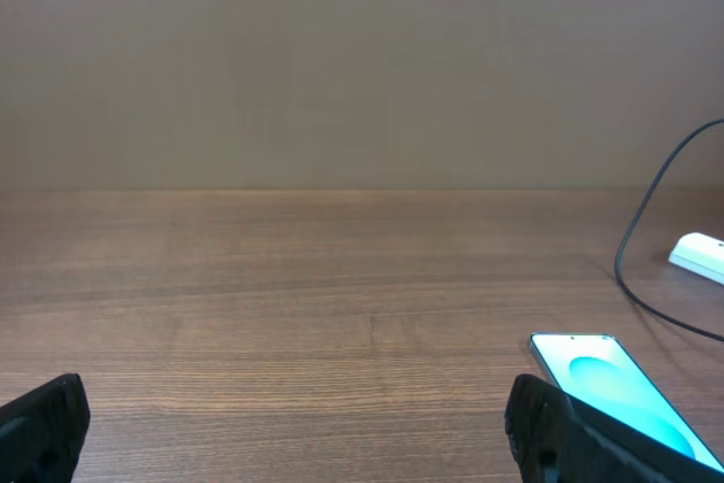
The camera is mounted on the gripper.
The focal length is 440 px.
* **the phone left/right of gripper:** Right.
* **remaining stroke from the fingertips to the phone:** 0.187 meters.
